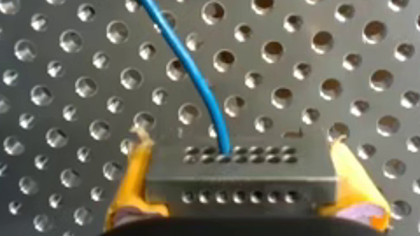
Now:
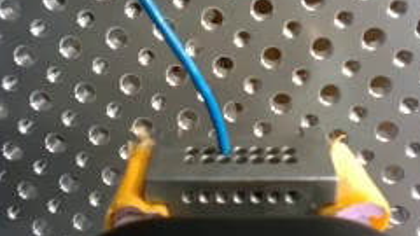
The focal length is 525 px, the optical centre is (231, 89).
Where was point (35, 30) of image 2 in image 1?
[36, 24]
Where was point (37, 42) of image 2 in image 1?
[38, 37]
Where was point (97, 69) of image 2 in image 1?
[98, 63]
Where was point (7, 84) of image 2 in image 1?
[8, 79]
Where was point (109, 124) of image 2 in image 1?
[110, 119]
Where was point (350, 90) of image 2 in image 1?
[352, 84]
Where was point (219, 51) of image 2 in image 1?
[220, 46]
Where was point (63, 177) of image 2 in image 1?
[65, 172]
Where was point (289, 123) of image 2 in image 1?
[290, 117]
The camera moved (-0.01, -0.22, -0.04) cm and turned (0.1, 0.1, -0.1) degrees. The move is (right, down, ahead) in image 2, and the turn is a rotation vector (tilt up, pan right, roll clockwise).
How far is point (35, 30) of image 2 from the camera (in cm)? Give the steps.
In image 1: (36, 24)
Lens distortion: small
Corrected for the turn = (36, 24) rotated by (-0.1, -0.1, 0.1) degrees = (35, 25)
Shift in y = 25 - 30 = -5 px, too small to triangulate
Estimated depth: about 21.5 cm
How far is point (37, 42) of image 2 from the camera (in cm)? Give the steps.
In image 1: (38, 37)
Lens distortion: small
Corrected for the turn = (38, 37) rotated by (-0.1, -0.1, 0.1) degrees = (37, 38)
Shift in y = 38 - 42 = -4 px, too small to triangulate
Estimated depth: about 21.7 cm
